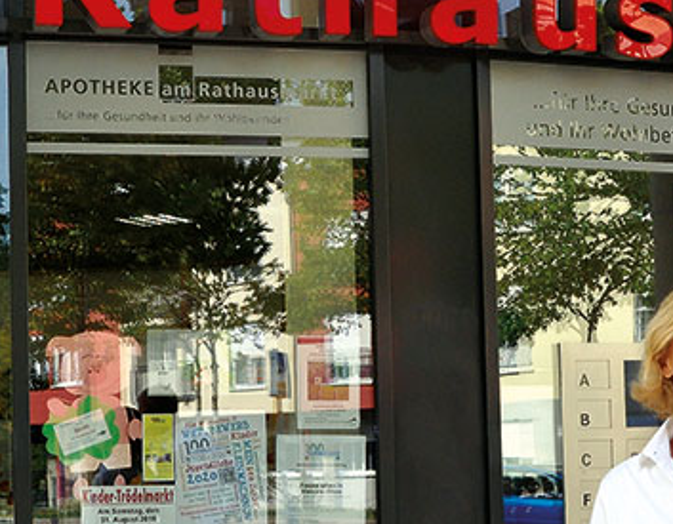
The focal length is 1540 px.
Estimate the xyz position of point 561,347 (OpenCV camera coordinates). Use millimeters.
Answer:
(853, 325, 5803)

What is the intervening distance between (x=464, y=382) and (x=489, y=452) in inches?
10.7

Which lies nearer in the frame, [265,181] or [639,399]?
[639,399]

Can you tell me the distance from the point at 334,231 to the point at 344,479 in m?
0.90

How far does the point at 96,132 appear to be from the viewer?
5518 mm

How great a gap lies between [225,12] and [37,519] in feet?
6.19

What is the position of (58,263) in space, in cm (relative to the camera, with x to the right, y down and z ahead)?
(-97, 1, 550)

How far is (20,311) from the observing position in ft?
17.9

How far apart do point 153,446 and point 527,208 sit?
1644mm

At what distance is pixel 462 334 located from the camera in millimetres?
5585

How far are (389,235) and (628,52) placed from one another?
45.6 inches

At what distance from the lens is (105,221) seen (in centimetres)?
552

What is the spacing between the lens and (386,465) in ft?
18.0

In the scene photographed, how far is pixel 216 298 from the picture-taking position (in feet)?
18.4

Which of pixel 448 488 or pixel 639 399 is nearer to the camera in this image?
pixel 639 399

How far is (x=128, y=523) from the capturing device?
550 cm

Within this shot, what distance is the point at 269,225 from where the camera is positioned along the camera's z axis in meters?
5.64

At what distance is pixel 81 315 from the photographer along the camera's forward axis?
5512 mm

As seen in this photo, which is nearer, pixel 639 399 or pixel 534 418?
pixel 639 399

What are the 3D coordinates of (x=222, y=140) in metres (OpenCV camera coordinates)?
(-0.41, -0.44, 5.60)

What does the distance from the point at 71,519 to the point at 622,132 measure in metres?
2.51
